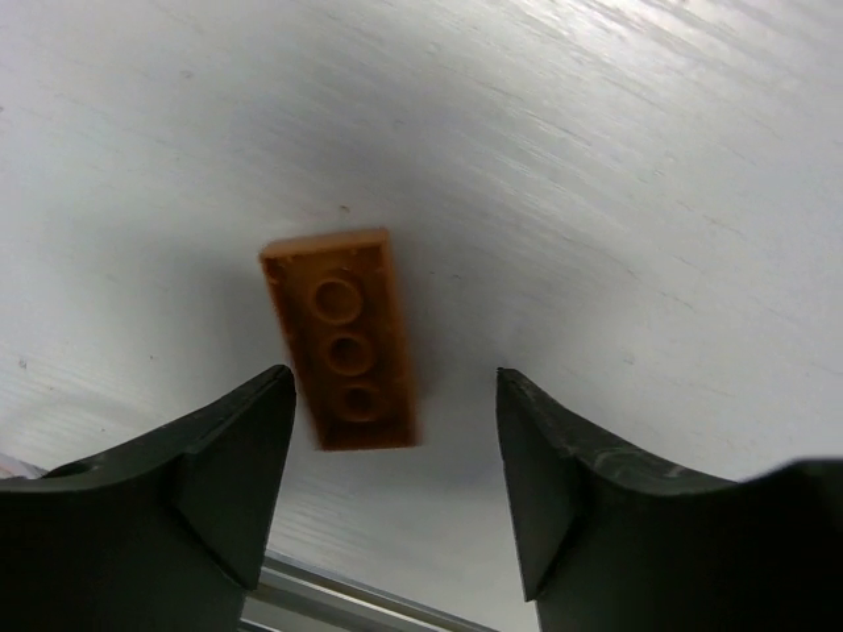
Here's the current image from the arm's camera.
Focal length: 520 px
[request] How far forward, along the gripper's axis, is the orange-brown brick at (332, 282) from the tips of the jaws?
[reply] 0.2in
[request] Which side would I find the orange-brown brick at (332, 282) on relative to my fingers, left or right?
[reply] left
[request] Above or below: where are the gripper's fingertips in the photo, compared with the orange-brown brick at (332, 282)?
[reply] below
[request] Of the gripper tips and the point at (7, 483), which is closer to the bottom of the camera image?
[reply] the point at (7, 483)
